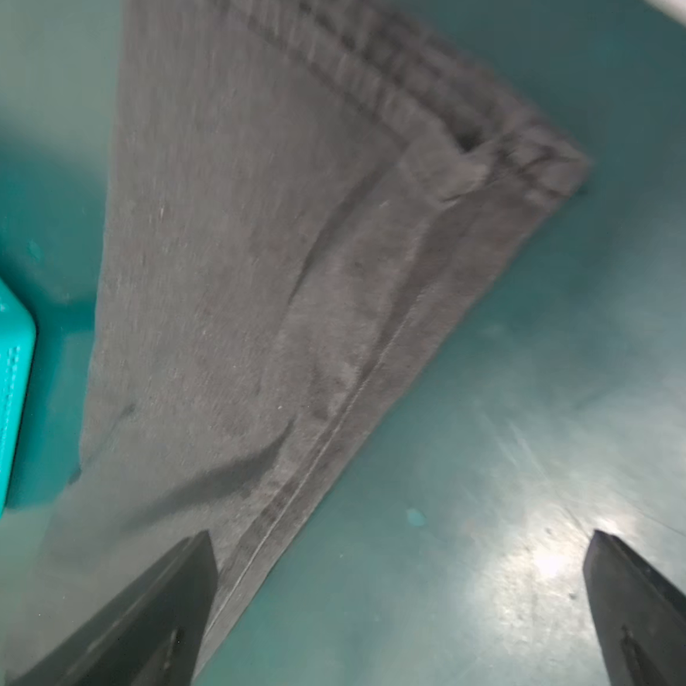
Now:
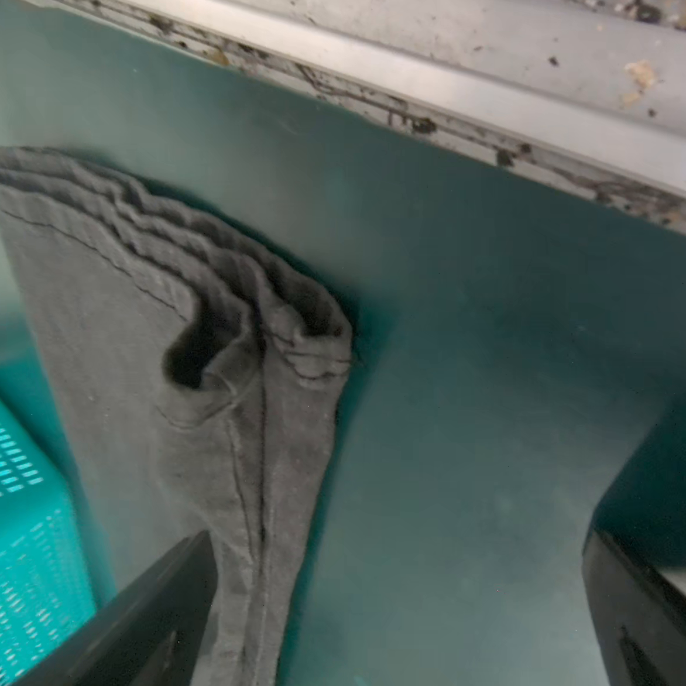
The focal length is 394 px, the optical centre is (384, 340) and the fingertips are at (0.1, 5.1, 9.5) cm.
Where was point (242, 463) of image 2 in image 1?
[406, 274]
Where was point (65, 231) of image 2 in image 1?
[247, 12]
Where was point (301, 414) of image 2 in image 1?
[492, 235]
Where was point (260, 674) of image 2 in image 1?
[278, 517]
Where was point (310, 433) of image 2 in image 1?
[491, 255]
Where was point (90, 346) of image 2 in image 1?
[196, 150]
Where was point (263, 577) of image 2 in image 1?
[348, 407]
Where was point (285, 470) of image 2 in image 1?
[440, 292]
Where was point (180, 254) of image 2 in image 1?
[410, 64]
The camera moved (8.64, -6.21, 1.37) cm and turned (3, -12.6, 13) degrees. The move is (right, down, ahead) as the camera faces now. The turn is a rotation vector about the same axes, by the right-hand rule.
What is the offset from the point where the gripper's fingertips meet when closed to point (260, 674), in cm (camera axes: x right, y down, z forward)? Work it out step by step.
Match in image 1: (278, 517)
Lens distortion: small
Without the rotation = (278, 517) rotated by (-3, 12.6, -13) degrees = (409, 548)
Parallax in x = 409 - 260 = 149 px
Pixels from centre = 409 - 384 = 25 px
Depth = (focal length * move right - pixels from centre * move ahead) / parallax = (394 * 8.64 - 25 * 1.37) / 149 = (3404.16 - 34.25) / 149 = 3369.91 / 149 = 22.6 cm
Right of the camera ≈ -7.2 cm
Down from the camera ≈ 17.9 cm
From the fingertips = (right, down, depth) - fingertips = (-7.2, 17.9, 22.6) - (0.1, 5.1, 9.5) = (-7.3, 12.8, 13.1) cm
Between the fingers? no
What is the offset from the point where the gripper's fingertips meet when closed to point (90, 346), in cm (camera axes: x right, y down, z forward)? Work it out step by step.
Match in image 1: (196, 150)
Lens distortion: small
Without the rotation = (196, 150) rotated by (-3, 12.6, -13) degrees = (265, 222)
Parallax in x = 265 - 90 = 175 px
Pixels from centre = 265 - 384 = -119 px
Depth = (focal length * move right - pixels from centre * move ahead) / parallax = (394 * 8.64 - (-119) * 1.37) / 175 = (3404.16 - (-163.03)) / 175 = 3567.19 / 175 = 20.4 cm
Right of the camera = (x - centre x) * depth / focal length = (90 - 384) * 20.4 / 394 = -15.2 cm
Down from the camera = (y - centre y) * depth / focal length = (346 - 340) * 20.4 / 394 = 0.3 cm
From the fingertips = (right, down, depth) - fingertips = (-15.2, 0.3, 20.4) - (0.1, 5.1, 9.5) = (-15.3, -4.8, 10.9) cm
Between the fingers? no
